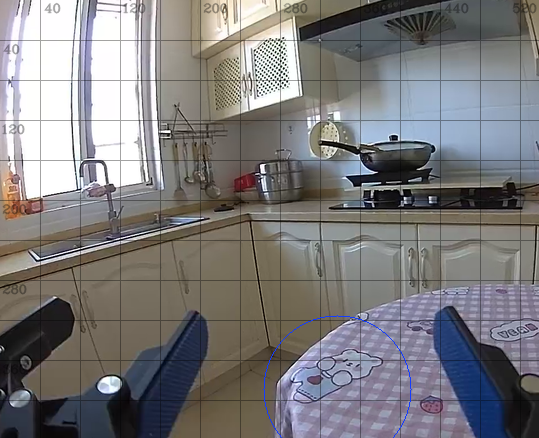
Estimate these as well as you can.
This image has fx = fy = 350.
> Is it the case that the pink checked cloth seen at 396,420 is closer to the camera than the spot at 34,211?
Yes
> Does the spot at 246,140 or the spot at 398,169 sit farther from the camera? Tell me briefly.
The spot at 246,140 is farther.
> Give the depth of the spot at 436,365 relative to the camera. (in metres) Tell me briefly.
Somewhere near 0.38 metres.
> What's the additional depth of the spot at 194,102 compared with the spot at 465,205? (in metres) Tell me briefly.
0.97 metres more distance.
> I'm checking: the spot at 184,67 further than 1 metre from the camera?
Yes
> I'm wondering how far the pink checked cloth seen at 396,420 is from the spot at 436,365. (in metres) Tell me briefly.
Straight line: 0.12 metres.
